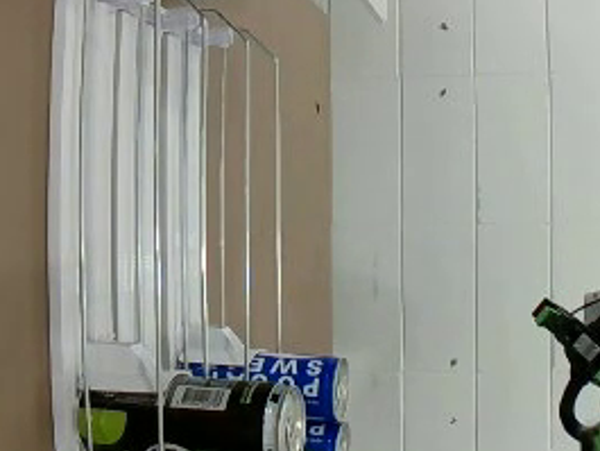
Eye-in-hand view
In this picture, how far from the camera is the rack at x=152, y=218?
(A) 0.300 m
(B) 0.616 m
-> B
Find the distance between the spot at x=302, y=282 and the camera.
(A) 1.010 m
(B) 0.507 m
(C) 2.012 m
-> A
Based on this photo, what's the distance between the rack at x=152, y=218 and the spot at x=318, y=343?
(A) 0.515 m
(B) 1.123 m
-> A
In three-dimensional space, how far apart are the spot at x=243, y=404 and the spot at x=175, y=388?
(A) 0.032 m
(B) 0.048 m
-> B
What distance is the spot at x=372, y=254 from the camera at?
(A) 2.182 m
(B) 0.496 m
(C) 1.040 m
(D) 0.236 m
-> A
